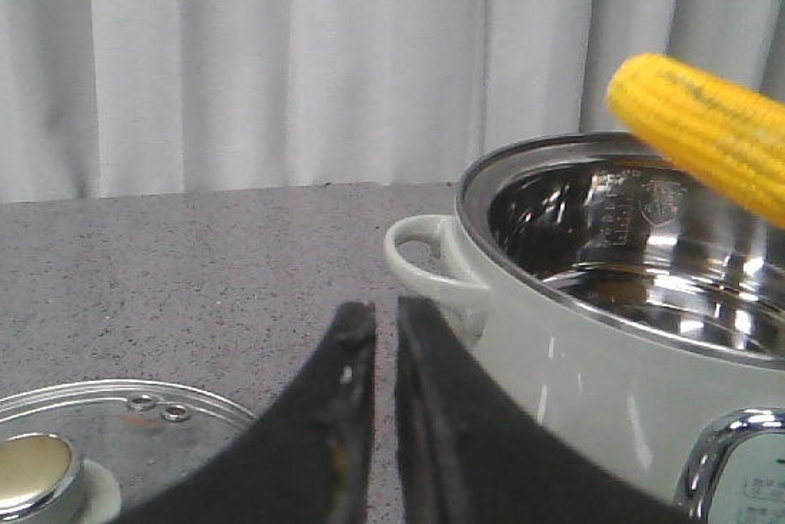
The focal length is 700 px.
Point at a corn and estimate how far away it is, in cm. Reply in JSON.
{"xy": [762, 153], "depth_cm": 28.2}
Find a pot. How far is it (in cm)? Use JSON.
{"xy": [721, 361], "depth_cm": 24.3}
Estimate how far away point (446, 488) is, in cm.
6.2
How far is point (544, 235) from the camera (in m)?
0.429
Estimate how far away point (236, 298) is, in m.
0.521
